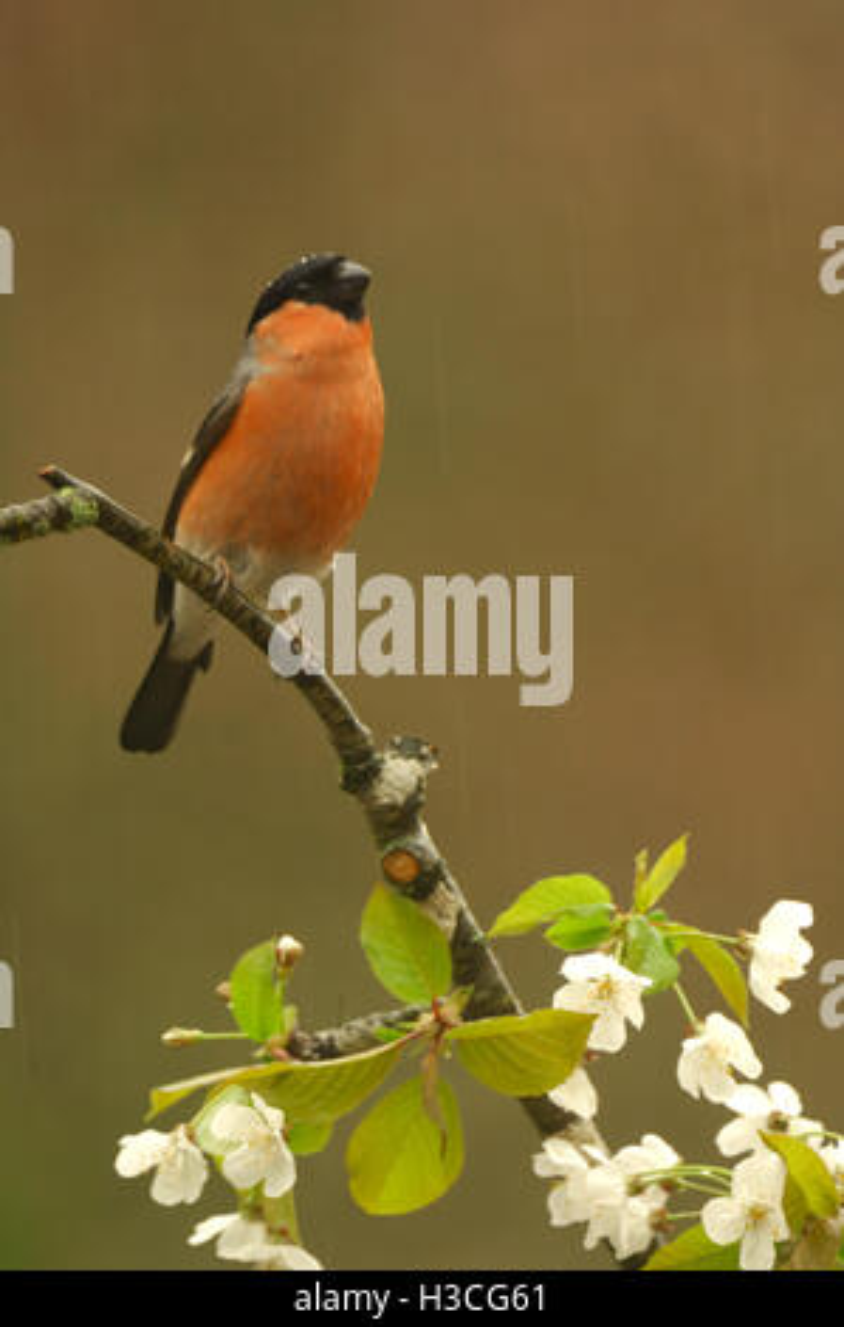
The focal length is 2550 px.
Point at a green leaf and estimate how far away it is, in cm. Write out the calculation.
Position in the image: (297, 1085)
Endpoints: (151, 1096), (385, 1077)
Size in the image = sqrt((385 - 151)**2 + (1096 - 1077)**2) = 235 px
Real size ~ 6.5 cm
Distance from the camera = focal length * real size / size in the image = 2550 * 6.5 / 235 = 70.5 cm
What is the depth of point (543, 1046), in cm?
69.6
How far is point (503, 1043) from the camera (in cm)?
70.0
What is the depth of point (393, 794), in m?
0.832
